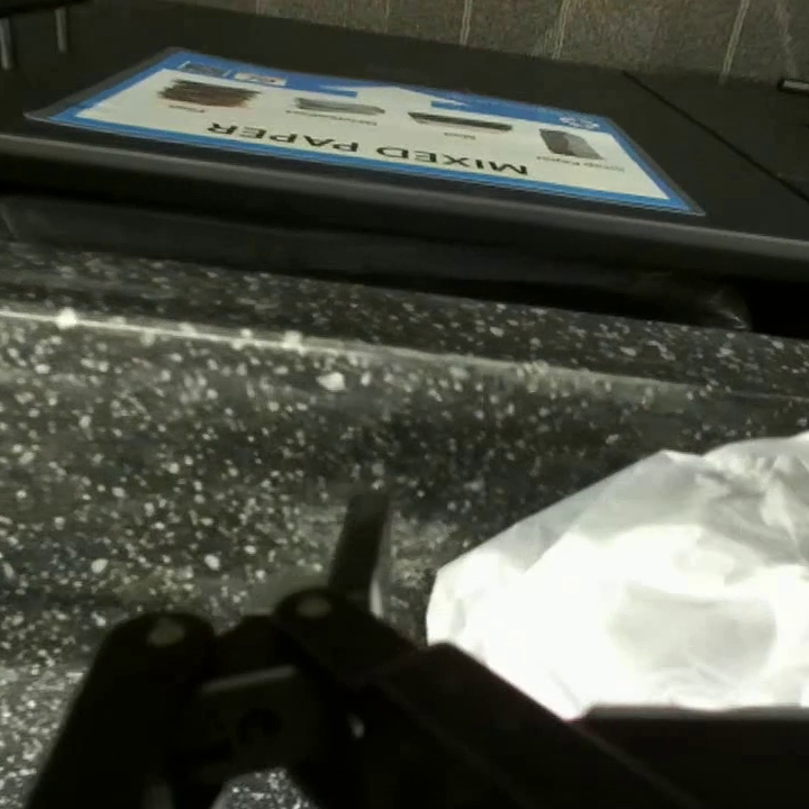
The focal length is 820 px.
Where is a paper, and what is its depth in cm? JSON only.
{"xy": [197, 99], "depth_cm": 42.1}
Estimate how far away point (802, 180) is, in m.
0.45
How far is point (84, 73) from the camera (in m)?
0.44
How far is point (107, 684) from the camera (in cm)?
9.7
